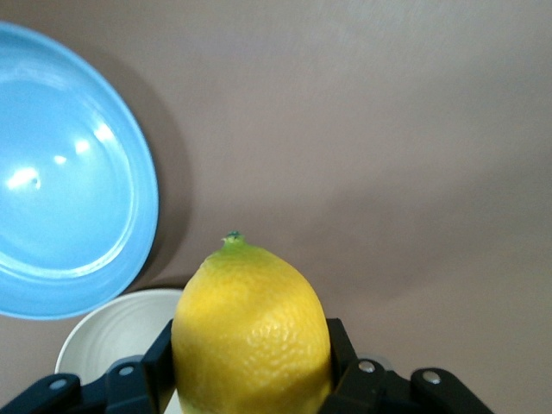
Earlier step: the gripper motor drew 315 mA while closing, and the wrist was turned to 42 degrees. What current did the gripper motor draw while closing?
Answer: The gripper motor drew 315 mA while closing.
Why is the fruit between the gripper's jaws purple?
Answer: The fruit isn't purple; it is yellow.
Identify whichever of the blue plate seen at x=70, y=181 and the beige plate seen at x=108, y=341 lies farther from the camera.
Answer: The beige plate.
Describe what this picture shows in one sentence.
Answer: A yellow lemon sits between the black jaws of a gripper, with a blue plate and a whitish dish on a plain greyish-beige surface.
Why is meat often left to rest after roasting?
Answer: Resting helps the meat keep its juices when it is cut.
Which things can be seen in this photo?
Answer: Lemon, blue plate, whitish dish, black gripper
